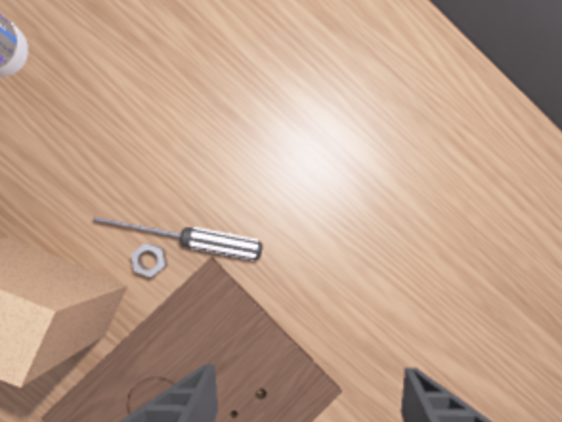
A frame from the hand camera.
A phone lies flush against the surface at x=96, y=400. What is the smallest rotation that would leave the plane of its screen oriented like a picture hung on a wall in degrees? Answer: 90
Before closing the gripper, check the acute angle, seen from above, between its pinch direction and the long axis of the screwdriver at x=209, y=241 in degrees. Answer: 11
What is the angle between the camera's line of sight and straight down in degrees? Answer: 5
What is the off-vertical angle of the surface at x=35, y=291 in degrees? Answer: 0
